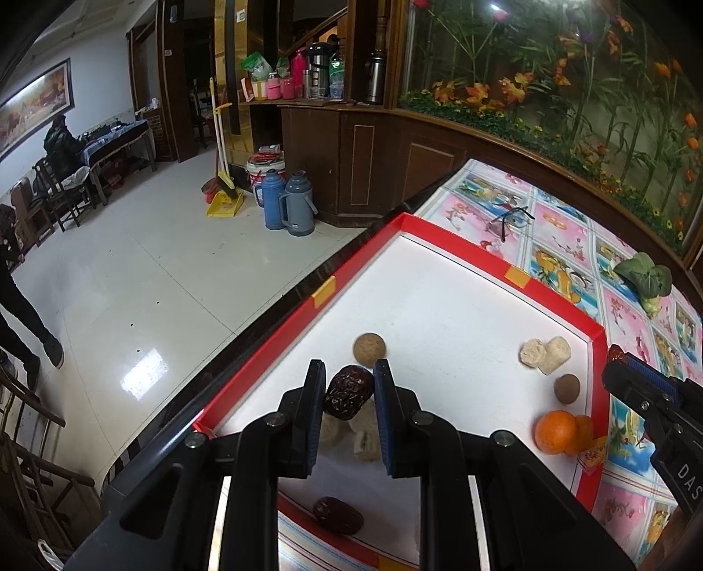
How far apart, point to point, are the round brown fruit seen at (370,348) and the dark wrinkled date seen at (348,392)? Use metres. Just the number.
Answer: 0.06
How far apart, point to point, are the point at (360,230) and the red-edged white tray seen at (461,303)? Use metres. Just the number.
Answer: 1.42
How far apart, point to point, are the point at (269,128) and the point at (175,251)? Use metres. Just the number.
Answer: 1.05
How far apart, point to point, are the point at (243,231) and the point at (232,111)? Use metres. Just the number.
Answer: 0.95
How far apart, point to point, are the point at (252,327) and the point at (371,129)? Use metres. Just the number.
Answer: 1.29
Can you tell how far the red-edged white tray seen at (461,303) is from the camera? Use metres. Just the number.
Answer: 0.22
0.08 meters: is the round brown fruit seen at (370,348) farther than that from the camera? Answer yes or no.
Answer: yes
